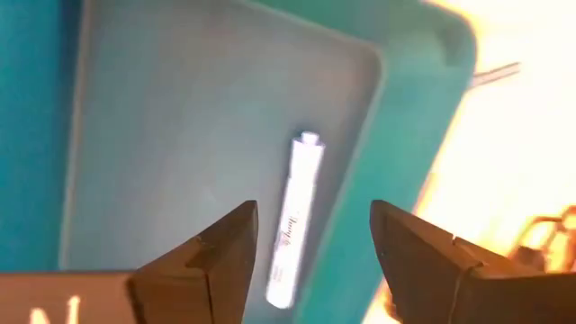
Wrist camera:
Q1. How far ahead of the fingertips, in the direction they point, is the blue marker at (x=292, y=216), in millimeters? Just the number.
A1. 80

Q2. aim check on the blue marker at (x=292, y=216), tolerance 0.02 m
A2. nope

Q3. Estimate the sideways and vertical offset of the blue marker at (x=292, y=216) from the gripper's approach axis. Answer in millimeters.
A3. left 9 / down 46

